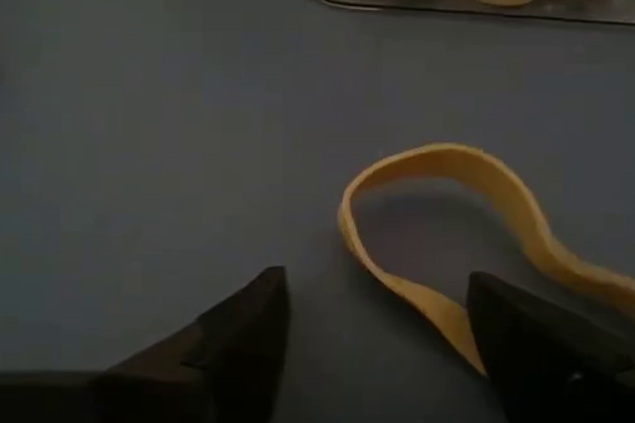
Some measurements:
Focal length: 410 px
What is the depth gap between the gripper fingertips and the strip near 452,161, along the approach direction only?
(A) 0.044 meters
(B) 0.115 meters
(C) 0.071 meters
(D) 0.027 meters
D
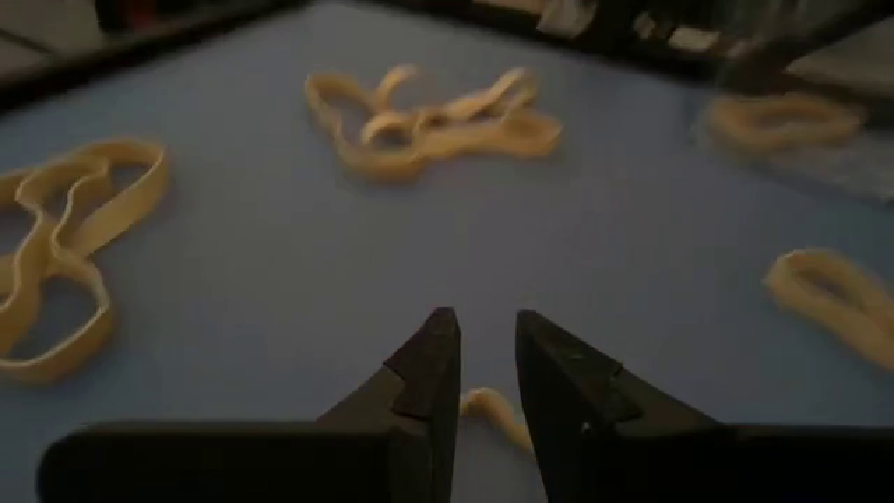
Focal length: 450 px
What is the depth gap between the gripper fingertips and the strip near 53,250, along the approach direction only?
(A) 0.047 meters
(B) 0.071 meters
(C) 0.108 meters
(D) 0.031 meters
C
